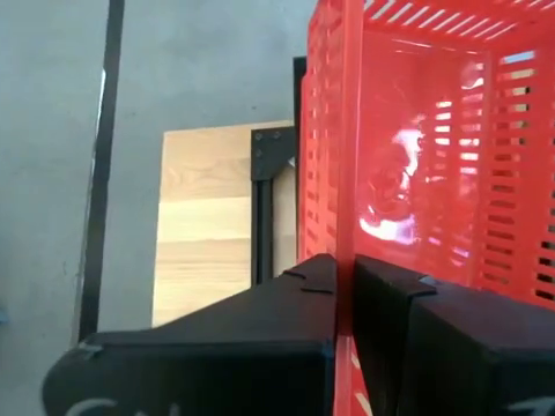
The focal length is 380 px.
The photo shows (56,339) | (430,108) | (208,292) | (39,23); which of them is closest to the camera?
(430,108)

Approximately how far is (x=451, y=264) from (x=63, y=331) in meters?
1.383

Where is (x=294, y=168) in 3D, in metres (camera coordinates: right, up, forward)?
(0.019, 0.042, 0.398)

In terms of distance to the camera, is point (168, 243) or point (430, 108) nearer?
point (430, 108)

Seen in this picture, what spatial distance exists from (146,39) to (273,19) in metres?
0.502

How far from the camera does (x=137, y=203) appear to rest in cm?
133.1

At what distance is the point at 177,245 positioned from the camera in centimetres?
41.9

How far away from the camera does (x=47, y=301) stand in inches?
51.37

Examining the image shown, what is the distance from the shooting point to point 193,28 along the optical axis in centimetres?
146.6

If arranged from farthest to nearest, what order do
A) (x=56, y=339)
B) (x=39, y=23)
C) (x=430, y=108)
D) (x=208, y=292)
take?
(x=39, y=23) > (x=56, y=339) > (x=208, y=292) > (x=430, y=108)

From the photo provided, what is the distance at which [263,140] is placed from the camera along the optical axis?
40.1 cm

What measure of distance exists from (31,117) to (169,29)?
62.3 centimetres

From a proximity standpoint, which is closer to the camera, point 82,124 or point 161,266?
point 161,266

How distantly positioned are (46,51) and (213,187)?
155.3 cm

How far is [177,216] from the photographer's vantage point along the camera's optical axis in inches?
16.75

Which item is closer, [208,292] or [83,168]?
[208,292]

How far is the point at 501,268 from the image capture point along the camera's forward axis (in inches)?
7.52

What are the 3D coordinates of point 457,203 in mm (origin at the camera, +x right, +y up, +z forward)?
(100, 2, 199)

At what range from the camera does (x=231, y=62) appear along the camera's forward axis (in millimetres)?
1394

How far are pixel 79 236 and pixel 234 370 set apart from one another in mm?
1470

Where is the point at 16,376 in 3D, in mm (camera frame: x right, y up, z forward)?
(-835, -542, 1264)

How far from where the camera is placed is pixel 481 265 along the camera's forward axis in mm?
199

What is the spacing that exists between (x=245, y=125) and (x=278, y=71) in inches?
39.64
